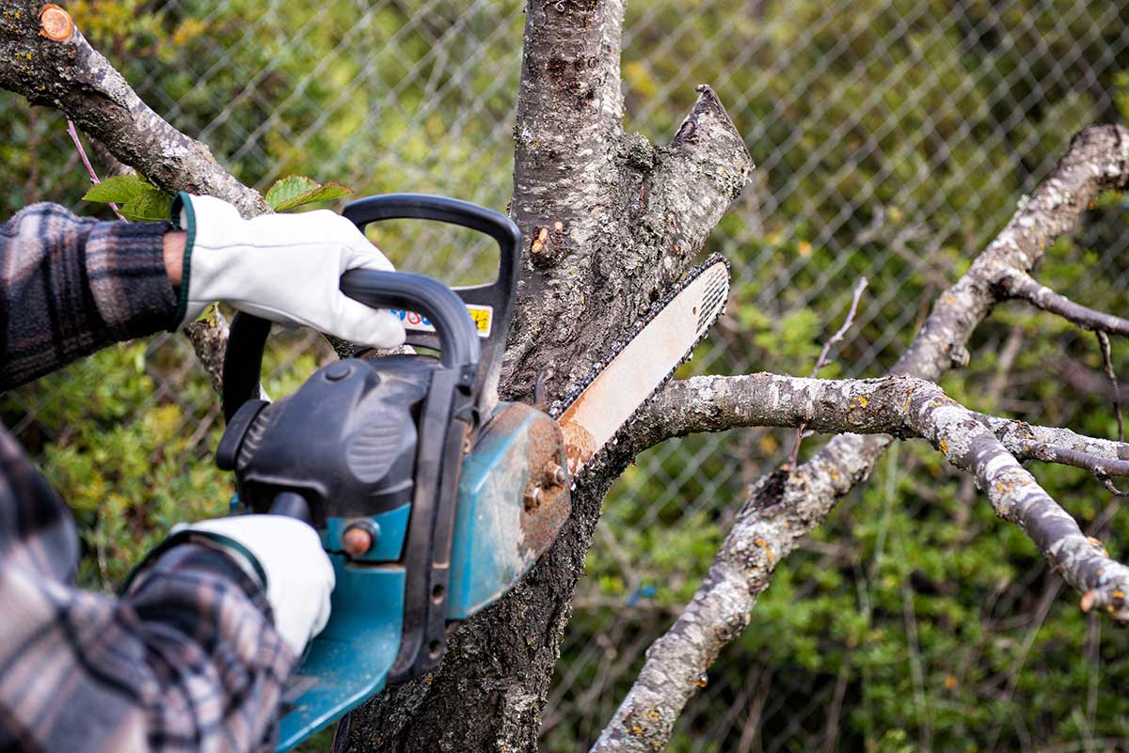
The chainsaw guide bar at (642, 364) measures two inches across.
